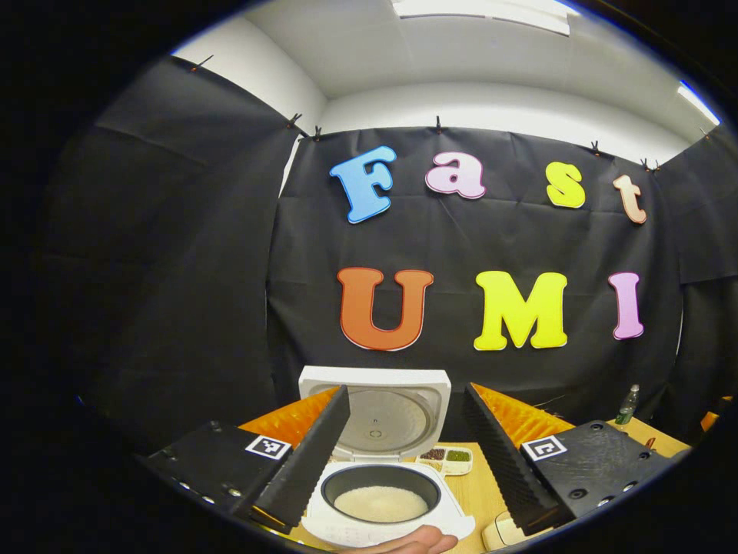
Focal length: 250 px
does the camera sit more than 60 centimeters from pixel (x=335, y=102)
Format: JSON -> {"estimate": true}
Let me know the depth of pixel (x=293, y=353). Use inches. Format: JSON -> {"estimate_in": 30.7}
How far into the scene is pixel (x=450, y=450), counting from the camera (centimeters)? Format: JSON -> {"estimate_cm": 55.5}
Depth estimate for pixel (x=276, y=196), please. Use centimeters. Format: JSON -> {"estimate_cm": 82.8}
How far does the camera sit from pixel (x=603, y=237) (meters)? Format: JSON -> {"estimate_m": 0.567}
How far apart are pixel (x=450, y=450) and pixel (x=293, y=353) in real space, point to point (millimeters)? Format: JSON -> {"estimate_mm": 633}
